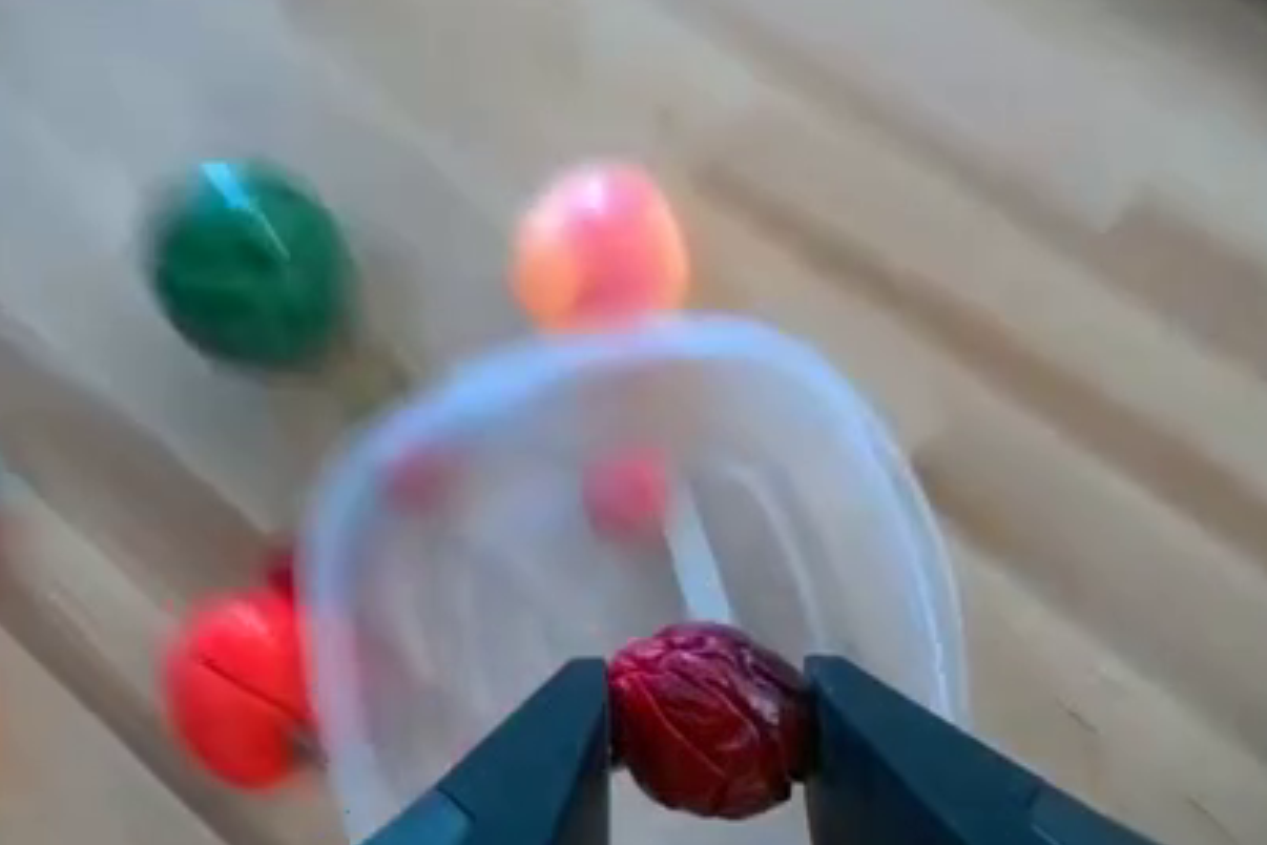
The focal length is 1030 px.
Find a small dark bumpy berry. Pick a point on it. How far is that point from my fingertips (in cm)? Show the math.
Where the fingertips would meet: at (728, 703), depth ≈ 10.9 cm
Small dark bumpy berry: at (710, 698), depth ≈ 10.1 cm
Forward = object depth - fingertip depth = 10.1 - 10.9 = -0.8 cm
Right of the fingertips ≈ -0.3 cm
Down from the fingertips ≈ -0.2 cm
Distance = √(forward² + right² + down²) = √((-0.8)² + (-0.3)² + (-0.2)²) = 0.9 cm
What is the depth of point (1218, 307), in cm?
29.9
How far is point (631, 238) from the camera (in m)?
0.290
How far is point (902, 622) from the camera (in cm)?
30.6
